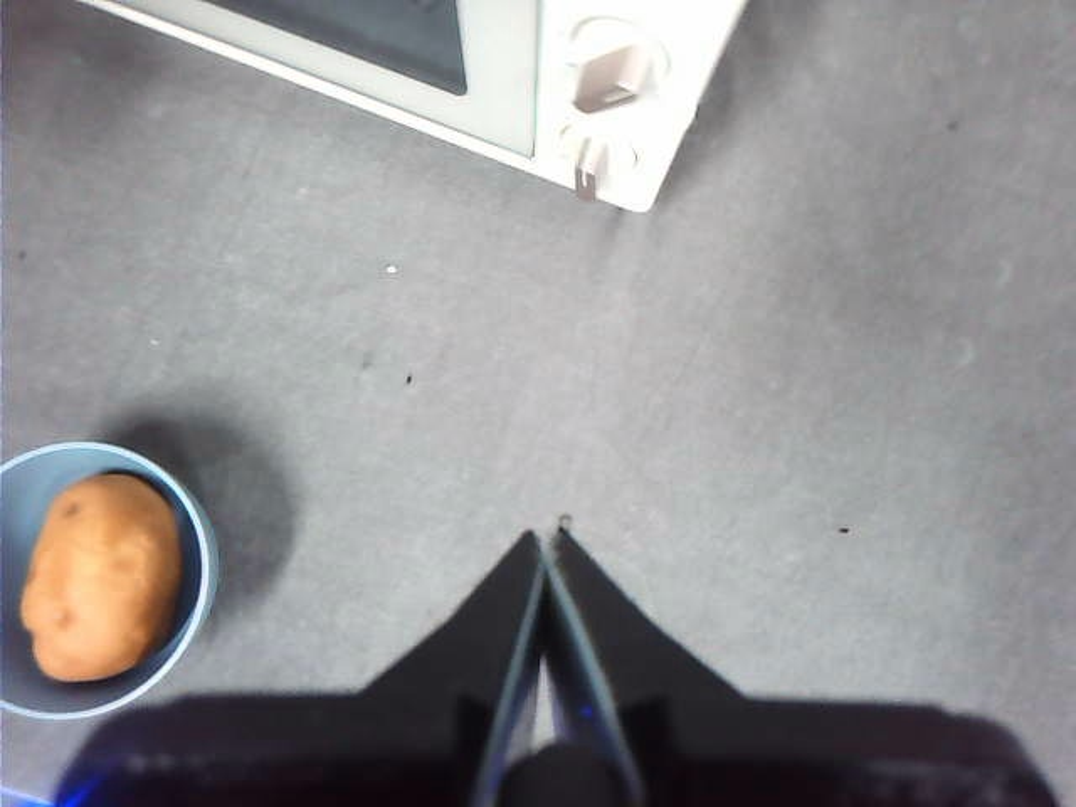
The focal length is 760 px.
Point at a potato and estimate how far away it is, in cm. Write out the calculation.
Pixel: (103, 580)
Edges: (85, 679), (121, 474)
Size in pixels = √((121 - 85)² + (679 - 474)²) = 208 px
Physical size ≈ 9.1 cm
Distance = focal length · physical size / size in pixels = 760 · 9.1 / 208 = 33.2 cm
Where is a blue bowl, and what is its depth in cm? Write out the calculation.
Pixel: (31, 478)
Edges: (109, 444), (109, 710)
Size in pixels = 710 - 444 = 266 px
Physical size ≈ 11.4 cm
Distance = focal length · physical size / size in pixels = 760 · 11.4 / 266 = 32.6 cm
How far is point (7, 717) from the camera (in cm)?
37.6
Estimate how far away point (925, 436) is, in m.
0.417
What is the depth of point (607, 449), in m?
0.408
